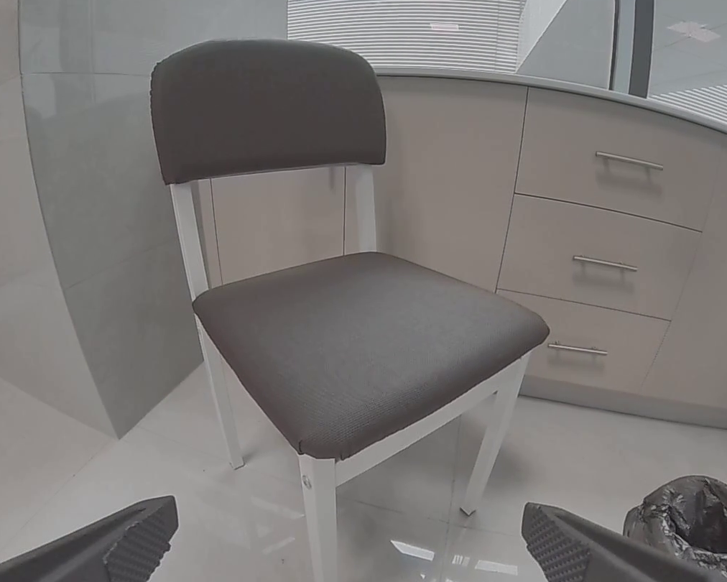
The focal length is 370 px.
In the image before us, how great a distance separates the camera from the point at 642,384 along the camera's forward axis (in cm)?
84.4

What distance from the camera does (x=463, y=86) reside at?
0.708m

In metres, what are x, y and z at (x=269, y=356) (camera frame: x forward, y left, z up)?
(0.373, 0.097, -0.066)

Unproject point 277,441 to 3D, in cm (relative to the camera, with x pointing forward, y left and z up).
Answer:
(82.4, 20.2, -35.5)

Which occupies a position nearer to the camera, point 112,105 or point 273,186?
point 112,105

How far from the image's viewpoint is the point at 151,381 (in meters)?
0.864

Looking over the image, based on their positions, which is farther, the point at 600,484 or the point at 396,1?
the point at 396,1

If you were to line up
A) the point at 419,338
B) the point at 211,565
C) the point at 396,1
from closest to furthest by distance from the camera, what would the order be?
the point at 419,338, the point at 211,565, the point at 396,1

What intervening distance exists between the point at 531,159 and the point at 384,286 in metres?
0.458

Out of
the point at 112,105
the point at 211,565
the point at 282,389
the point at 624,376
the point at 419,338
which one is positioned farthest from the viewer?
the point at 624,376

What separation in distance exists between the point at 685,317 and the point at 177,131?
110.4 centimetres

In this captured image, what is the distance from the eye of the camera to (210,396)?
949 millimetres

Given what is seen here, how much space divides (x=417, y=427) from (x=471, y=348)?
0.105m

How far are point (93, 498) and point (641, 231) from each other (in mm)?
1316

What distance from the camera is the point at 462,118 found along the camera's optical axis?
0.737 meters

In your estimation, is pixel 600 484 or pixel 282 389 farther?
pixel 600 484

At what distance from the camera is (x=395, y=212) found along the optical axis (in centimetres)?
85.6

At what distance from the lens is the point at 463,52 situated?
1128 millimetres

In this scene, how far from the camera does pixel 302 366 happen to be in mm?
359

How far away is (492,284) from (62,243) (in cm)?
91.3

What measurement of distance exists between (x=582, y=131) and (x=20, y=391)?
1622mm

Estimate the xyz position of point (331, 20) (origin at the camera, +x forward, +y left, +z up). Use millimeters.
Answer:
(1185, 102, 976)

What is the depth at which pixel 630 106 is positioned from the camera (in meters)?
0.626
